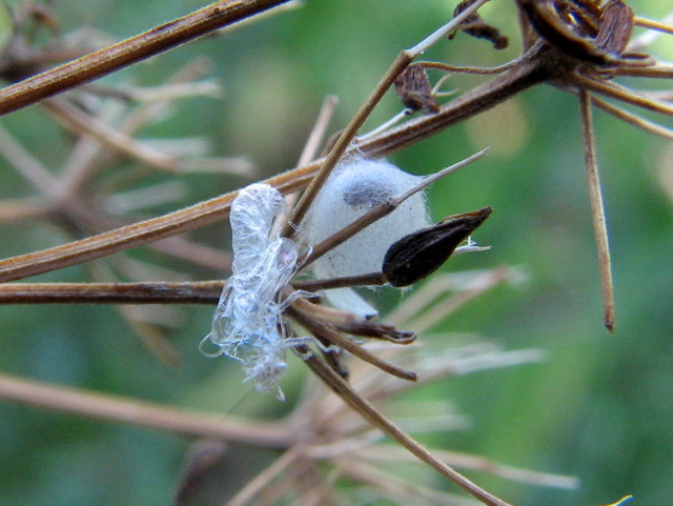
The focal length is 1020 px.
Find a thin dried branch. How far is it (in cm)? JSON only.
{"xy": [598, 211], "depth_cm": 4.5}
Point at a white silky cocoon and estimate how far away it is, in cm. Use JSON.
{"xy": [350, 206], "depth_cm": 5.4}
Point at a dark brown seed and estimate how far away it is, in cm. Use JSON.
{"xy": [429, 247], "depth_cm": 4.4}
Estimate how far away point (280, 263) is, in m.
0.046
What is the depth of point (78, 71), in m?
0.046
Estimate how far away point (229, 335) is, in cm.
4.6
